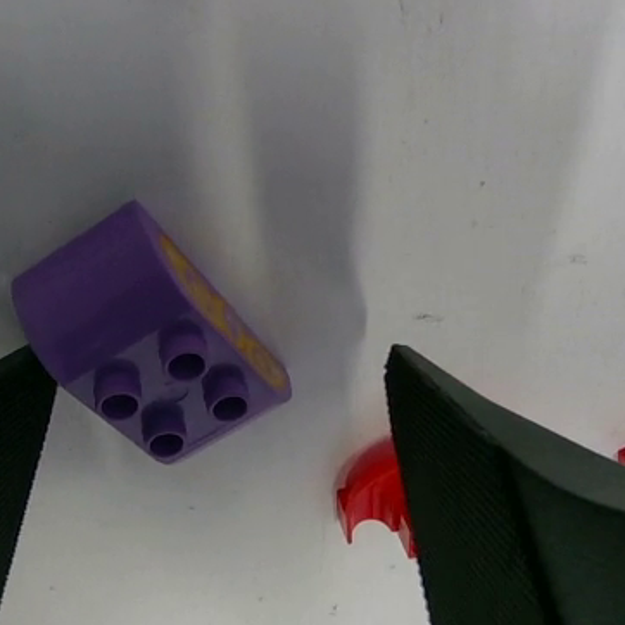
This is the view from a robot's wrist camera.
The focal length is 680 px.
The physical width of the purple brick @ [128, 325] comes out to 3 cm.
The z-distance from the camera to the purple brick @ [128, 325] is 12 cm.
